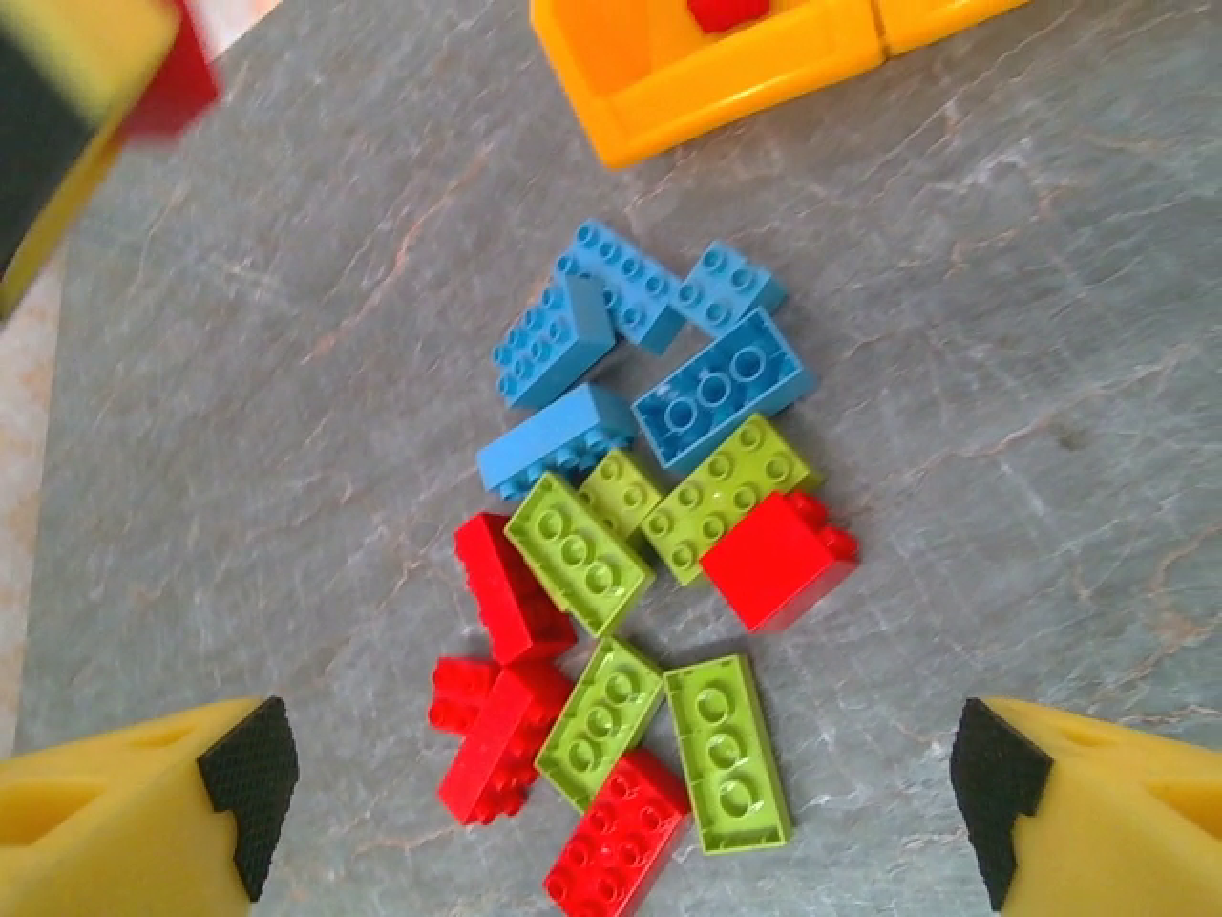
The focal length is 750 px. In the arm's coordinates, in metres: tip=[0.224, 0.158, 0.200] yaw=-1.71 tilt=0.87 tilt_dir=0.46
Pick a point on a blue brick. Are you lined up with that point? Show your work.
Blue brick: at (749, 371)
Spot straight below the gripper: (936, 667)
Error right in the picture: about -0.055 m
Error up in the picture: about 0.108 m
Picture right, in the arm's axes = (cos(yaw), sin(yaw)) = (cos(-1.71), sin(-1.71)) = (-0.139, -0.990)
Picture up, in the arm's axes = (-sin(yaw), cos(yaw)) = (0.990, -0.139)
Move = error right * picture right + error up * picture up = -0.055 * (-0.139, -0.990) + 0.108 * (0.990, -0.139) = (0.115, 0.039) m
Goal = tip + move = (0.224, 0.158) + (0.115, 0.039) = (0.339, 0.197) m
Distance to move = sqrt(0.115^2 + 0.039^2) = 0.121 m
Lined up (within 0.02 m)? 0.121 >= 0.02, so no
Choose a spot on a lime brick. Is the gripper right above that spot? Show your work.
Lime brick: at (608, 711)
Spot straight below the gripper: (936, 667)
Error right in the picture: about -0.121 m
Error up in the picture: about -0.019 m
Picture right, in the arm's axes = (cos(yaw), sin(yaw)) = (cos(-1.71), sin(-1.71)) = (-0.139, -0.990)
Picture up, in the arm's axes = (-sin(yaw), cos(yaw)) = (0.990, -0.139)
Move = error right * picture right + error up * picture up = -0.121 * (-0.139, -0.990) + (-0.019) * (0.990, -0.139) = (-0.002, 0.122) m
Goal = tip + move = (0.224, 0.158) + (-0.002, 0.122) = (0.222, 0.280) m
Distance to move = sqrt((-0.002)^2 + 0.122^2) = 0.122 m
Lined up (within 0.02 m)? 0.122 >= 0.02, so no
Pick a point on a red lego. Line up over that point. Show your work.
Red lego: at (617, 851)
Spot straight below the gripper: (936, 667)
Error right in the picture: about -0.110 m
Error up in the picture: about -0.066 m
Picture right, in the arm's axes = (cos(yaw), sin(yaw)) = (cos(-1.71), sin(-1.71)) = (-0.139, -0.990)
Picture up, in the arm's axes = (-sin(yaw), cos(yaw)) = (0.990, -0.139)
Move = error right * picture right + error up * picture up = -0.110 * (-0.139, -0.990) + (-0.066) * (0.990, -0.139) = (-0.050, 0.118) m
Goal = tip + move = (0.224, 0.158) + (-0.050, 0.118) = (0.174, 0.276) m
Distance to move = sqrt((-0.050)^2 + 0.118^2) = 0.128 m
Lined up before moving (within 0.02 m)? 0.128 >= 0.02, so no
